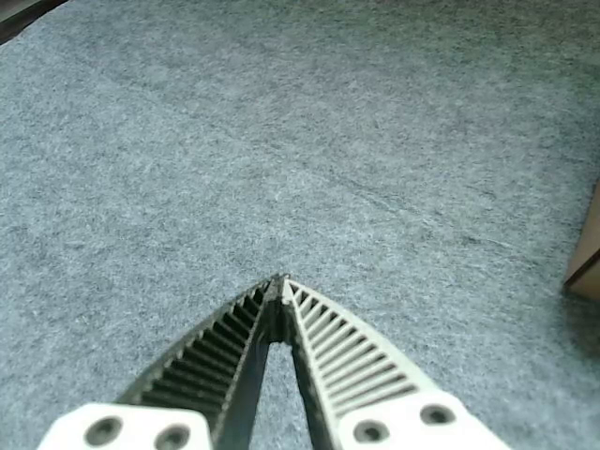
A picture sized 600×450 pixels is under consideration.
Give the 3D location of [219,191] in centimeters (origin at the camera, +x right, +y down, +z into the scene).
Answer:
(-4.9, -2.1, 26.1)

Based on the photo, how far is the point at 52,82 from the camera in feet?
1.105

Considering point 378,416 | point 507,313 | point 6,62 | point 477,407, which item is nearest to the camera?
point 378,416

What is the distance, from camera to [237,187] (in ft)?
0.859

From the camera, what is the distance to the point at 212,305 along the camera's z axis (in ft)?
0.719

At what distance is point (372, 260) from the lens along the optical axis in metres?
0.226

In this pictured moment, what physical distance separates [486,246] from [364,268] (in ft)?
0.215

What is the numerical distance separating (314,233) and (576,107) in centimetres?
19.2

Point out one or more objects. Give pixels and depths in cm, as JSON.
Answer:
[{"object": "cardboard box", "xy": [588, 254], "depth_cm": 19.1}]

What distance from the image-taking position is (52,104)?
1.055 ft

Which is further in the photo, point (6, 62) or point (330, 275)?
point (6, 62)

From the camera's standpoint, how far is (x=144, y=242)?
0.245m

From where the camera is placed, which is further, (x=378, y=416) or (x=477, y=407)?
(x=477, y=407)

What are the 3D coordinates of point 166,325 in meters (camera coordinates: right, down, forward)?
(-0.067, 0.051, 0.215)

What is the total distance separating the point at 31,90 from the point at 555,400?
15.68 inches

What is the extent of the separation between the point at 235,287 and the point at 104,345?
0.230 ft

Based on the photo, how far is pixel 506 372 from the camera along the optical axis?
18.9 centimetres

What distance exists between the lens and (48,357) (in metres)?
0.211
